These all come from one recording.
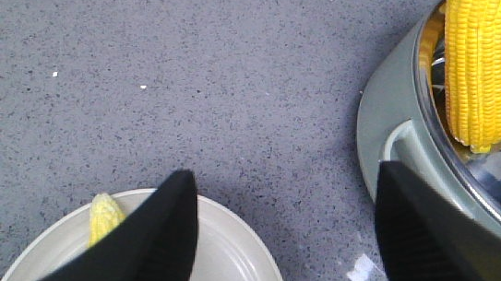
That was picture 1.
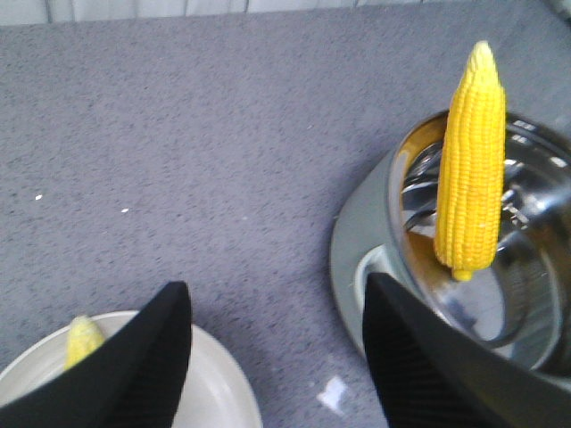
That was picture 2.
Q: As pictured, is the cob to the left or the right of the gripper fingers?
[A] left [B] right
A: B
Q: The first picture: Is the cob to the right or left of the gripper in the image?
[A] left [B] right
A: B
